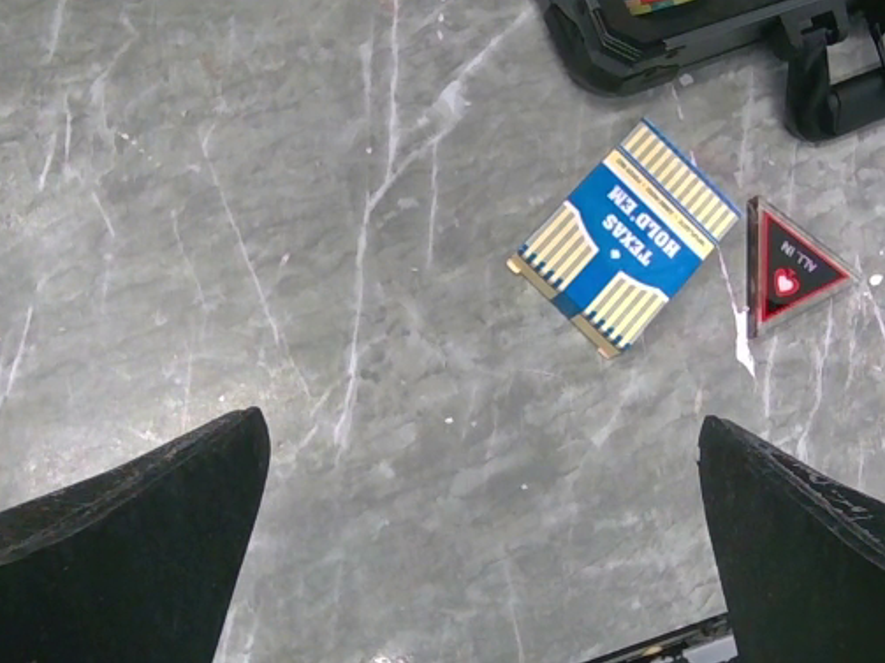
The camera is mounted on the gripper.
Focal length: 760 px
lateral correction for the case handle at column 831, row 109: right
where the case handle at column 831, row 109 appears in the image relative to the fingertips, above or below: above
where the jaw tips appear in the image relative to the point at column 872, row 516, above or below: above
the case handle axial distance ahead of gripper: 10 inches
